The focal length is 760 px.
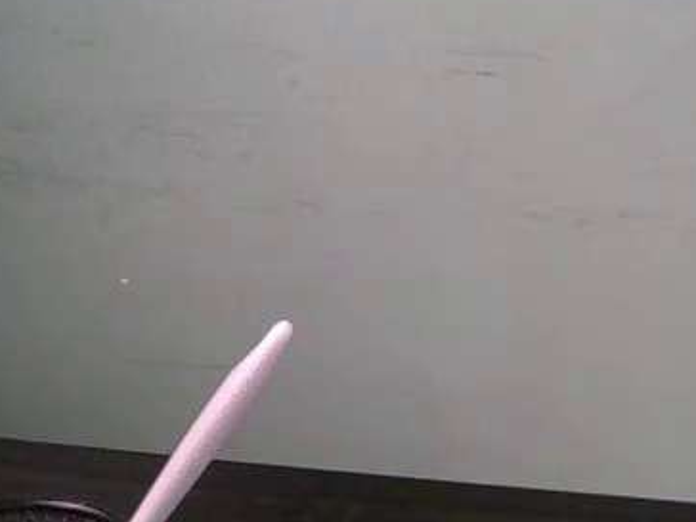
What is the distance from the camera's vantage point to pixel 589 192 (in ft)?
2.391

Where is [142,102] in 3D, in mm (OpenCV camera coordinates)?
(-201, -154, 769)

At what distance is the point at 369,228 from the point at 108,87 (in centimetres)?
29.2

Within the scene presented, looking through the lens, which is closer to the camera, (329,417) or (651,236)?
(651,236)

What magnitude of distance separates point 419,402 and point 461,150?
26.7cm

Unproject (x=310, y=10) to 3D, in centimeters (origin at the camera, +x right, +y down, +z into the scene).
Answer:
(-3.4, -23.1, 72.9)

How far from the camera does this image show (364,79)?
28.97 inches

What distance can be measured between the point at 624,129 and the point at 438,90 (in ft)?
0.584

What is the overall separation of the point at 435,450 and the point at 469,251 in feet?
0.733

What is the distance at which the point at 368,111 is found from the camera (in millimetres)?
742

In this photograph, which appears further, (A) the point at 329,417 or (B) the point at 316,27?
(A) the point at 329,417

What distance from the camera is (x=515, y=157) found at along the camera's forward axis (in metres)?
0.731

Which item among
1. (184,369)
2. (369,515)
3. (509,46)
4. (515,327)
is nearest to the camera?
(369,515)

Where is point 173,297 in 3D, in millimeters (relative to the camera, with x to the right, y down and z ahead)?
(-184, 40, 807)

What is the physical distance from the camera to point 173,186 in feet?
2.566

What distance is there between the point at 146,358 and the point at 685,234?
574 mm

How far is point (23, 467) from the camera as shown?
479 millimetres

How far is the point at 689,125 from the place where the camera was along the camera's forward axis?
703mm

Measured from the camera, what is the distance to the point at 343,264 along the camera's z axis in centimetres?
77.6

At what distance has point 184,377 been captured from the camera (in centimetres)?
82.5

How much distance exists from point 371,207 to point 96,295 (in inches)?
12.28

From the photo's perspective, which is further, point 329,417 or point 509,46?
point 329,417

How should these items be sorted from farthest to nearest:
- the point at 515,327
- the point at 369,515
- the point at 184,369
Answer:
the point at 184,369, the point at 515,327, the point at 369,515
